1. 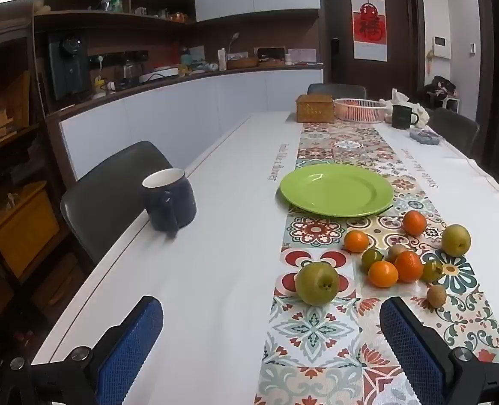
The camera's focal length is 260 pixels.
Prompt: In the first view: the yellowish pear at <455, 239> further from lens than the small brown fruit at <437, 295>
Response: yes

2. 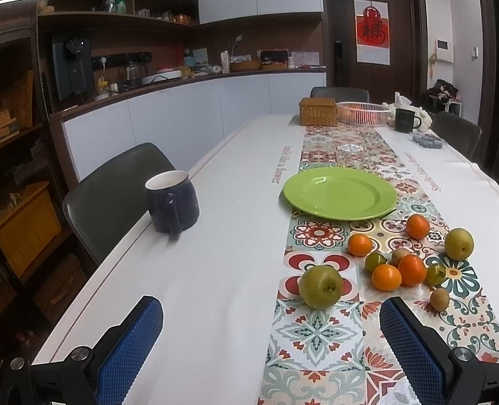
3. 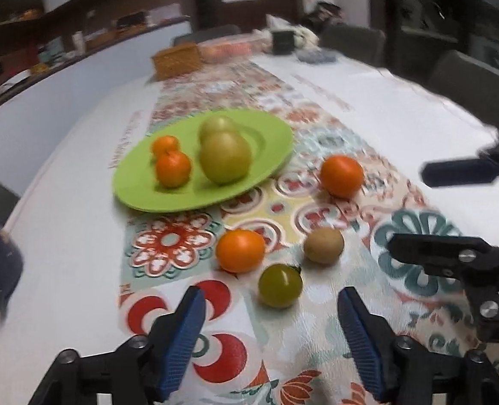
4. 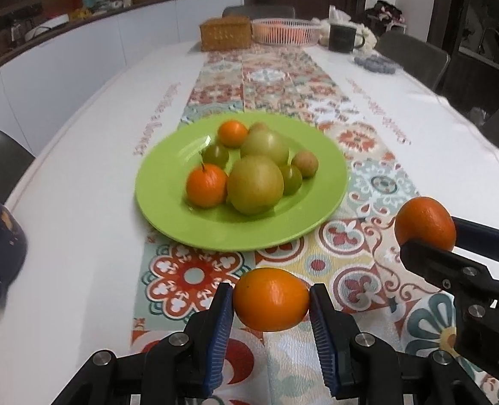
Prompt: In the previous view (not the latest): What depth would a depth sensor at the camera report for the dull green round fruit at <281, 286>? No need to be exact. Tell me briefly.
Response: 0.15 m, roughly.

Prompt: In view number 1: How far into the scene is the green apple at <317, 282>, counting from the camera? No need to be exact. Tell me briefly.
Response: Estimated at 0.26 m.

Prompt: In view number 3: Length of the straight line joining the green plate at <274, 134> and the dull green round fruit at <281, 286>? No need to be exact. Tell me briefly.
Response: Around 0.20 m, point to point.

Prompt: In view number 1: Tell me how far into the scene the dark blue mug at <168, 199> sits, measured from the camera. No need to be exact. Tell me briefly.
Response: It's about 0.39 m away.

